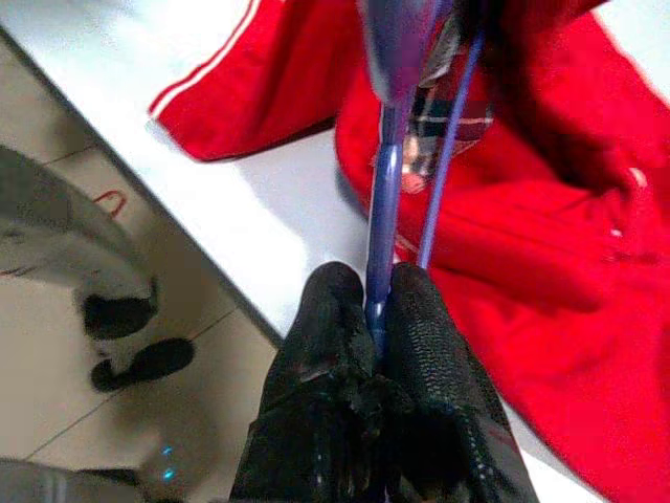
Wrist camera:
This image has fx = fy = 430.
Find the depth of pixel x=634, y=95. In inches, please. -> 12.7 inches
Find the depth of pixel x=148, y=281. In inches, please. -> 23.0 inches
Find the depth of pixel x=463, y=221. In inches, please. -> 6.7 inches
Find the depth of pixel x=601, y=345. In inches, please. -> 7.3 inches
